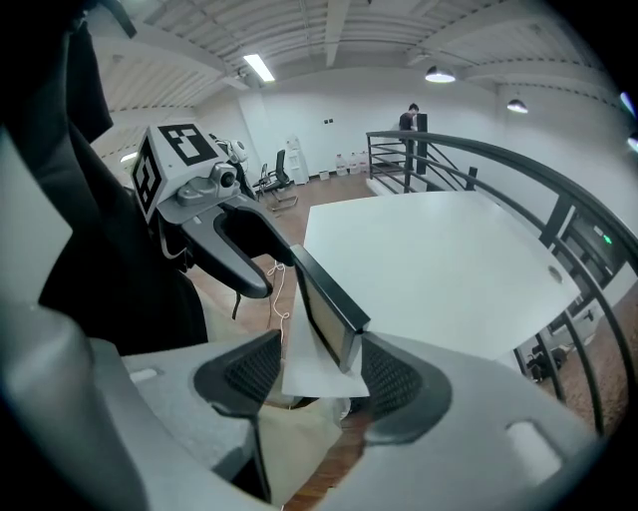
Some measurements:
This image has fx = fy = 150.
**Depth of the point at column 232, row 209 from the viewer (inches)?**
roughly 6.1 in

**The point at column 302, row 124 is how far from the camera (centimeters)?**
roughly 279.6 cm

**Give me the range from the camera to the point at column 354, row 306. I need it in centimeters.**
roughly 11.0 cm

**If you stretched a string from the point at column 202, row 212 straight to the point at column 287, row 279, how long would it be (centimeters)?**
roughly 135.7 cm

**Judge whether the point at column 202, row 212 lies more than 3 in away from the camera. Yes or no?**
yes

